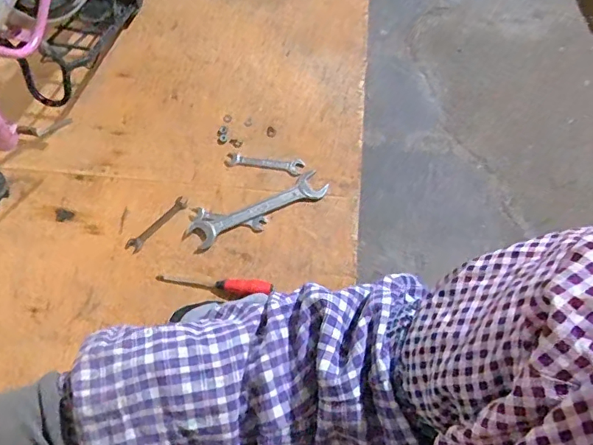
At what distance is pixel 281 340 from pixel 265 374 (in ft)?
0.090

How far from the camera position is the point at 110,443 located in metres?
0.325

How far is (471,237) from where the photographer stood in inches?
38.62

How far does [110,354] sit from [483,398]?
24.5 centimetres

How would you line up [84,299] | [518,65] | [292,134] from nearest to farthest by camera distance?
[84,299] → [292,134] → [518,65]

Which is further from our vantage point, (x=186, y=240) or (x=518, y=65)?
(x=518, y=65)

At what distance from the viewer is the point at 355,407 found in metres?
0.306

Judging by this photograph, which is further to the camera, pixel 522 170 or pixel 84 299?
pixel 522 170

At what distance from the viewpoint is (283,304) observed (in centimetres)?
36.5

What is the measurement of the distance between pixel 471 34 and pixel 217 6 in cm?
58.0

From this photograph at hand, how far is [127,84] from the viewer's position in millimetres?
1015

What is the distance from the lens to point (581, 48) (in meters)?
1.093

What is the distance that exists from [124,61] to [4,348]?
644mm

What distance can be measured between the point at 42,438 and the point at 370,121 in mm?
851

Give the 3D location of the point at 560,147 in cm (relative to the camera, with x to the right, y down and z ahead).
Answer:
(57.3, -16.2, 103.5)

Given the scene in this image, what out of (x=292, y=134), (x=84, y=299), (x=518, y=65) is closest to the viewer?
(x=84, y=299)

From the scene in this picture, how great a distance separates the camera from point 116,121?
99.4 cm

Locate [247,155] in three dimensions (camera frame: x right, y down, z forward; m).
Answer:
(-0.099, -0.136, 0.977)

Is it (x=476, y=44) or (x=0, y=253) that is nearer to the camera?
(x=0, y=253)

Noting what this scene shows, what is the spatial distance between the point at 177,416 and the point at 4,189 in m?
0.361

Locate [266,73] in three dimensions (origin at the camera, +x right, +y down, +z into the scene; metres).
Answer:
(-0.066, -0.325, 1.040)

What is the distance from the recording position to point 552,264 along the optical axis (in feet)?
0.790

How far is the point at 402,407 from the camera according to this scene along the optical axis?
0.297 m
